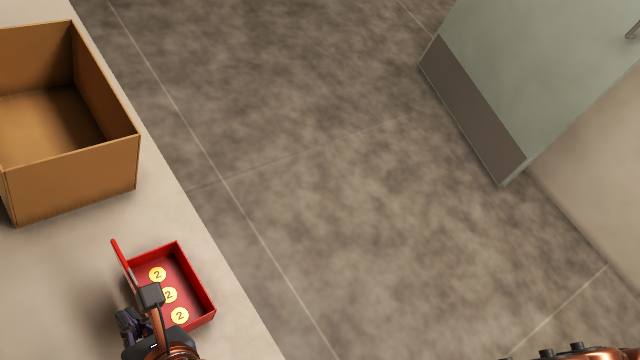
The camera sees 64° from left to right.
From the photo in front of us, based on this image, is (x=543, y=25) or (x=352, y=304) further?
(x=543, y=25)

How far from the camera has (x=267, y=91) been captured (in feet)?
8.170

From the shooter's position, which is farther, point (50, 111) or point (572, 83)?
point (572, 83)

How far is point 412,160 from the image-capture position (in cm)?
255.1

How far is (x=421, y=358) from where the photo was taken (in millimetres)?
1939

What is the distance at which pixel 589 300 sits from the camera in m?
2.403

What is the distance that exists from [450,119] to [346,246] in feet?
3.711

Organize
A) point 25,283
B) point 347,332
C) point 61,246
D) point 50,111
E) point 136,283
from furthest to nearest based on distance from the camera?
point 347,332, point 50,111, point 61,246, point 25,283, point 136,283

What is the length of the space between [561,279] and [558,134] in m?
0.690

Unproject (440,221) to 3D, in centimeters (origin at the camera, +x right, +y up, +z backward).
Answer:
(56.1, -19.3, -237.6)

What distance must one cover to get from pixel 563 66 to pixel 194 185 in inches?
65.17

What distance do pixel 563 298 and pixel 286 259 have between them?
1326mm

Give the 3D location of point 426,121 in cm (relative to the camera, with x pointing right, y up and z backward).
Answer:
(57.6, 31.6, -276.4)

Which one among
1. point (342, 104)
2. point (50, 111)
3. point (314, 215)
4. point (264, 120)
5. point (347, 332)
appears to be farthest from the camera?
point (342, 104)

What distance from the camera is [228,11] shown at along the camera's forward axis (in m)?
2.742

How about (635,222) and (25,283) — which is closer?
(25,283)

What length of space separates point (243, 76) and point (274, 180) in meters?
0.617

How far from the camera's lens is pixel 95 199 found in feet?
2.891

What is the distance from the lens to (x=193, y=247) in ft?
2.967

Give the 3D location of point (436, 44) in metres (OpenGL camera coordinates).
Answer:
(0.654, 0.761, -2.869)

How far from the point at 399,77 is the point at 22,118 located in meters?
2.263

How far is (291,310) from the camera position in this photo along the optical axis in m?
1.876

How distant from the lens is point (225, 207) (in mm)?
2034
